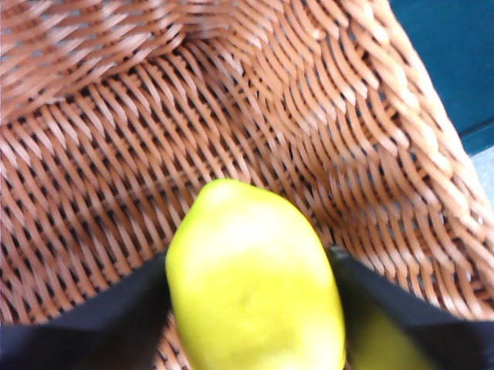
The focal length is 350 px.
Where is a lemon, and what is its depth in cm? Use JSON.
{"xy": [256, 304], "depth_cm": 9.4}
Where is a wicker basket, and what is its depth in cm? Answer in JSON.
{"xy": [136, 102], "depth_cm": 15.4}
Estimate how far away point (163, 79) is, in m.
0.156
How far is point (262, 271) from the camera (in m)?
0.095
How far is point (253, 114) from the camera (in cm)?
15.7
